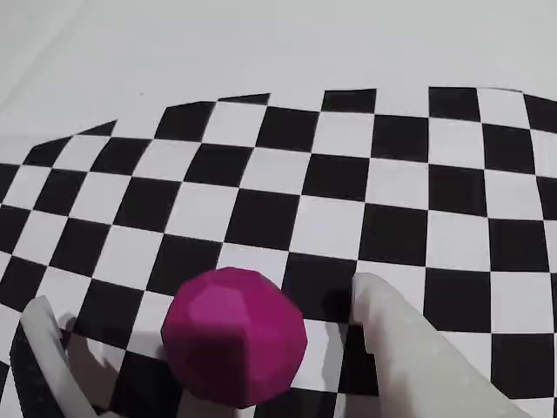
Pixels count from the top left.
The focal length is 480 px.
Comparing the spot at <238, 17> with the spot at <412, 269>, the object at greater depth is the spot at <238, 17>.
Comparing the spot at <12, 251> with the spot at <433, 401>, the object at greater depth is the spot at <12, 251>.
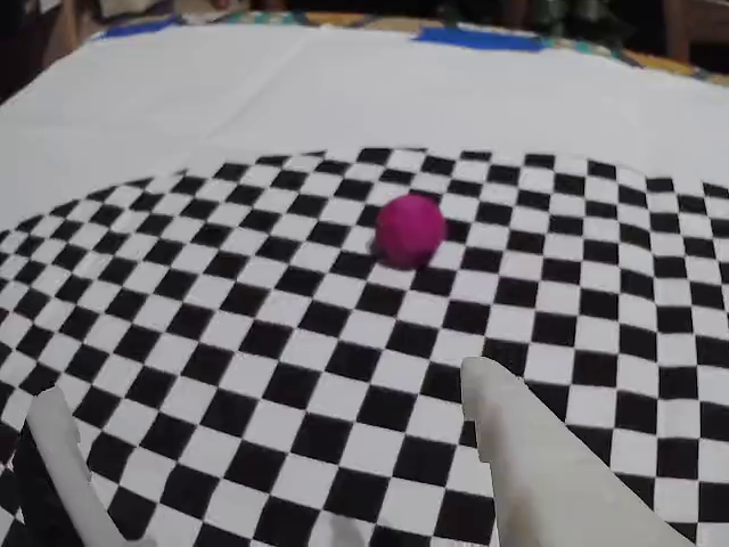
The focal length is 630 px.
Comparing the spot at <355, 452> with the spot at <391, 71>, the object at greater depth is the spot at <391, 71>.
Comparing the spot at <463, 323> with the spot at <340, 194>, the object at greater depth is the spot at <340, 194>.
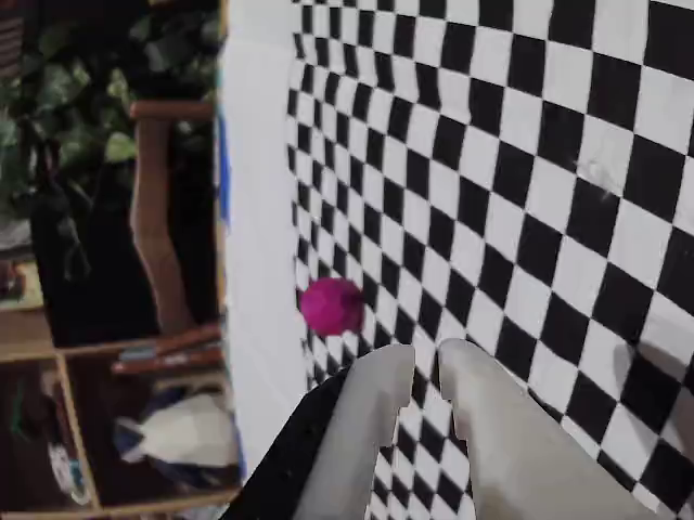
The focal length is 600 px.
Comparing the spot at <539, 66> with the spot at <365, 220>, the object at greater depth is the spot at <365, 220>.
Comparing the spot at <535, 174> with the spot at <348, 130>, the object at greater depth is the spot at <348, 130>.
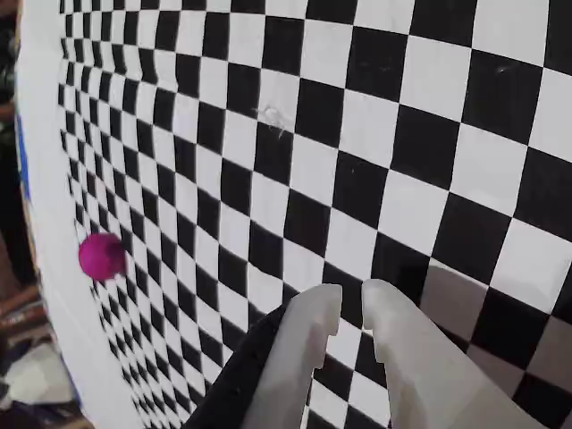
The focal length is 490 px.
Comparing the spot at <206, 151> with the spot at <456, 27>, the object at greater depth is the spot at <206, 151>.
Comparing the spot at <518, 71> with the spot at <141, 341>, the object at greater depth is the spot at <141, 341>.
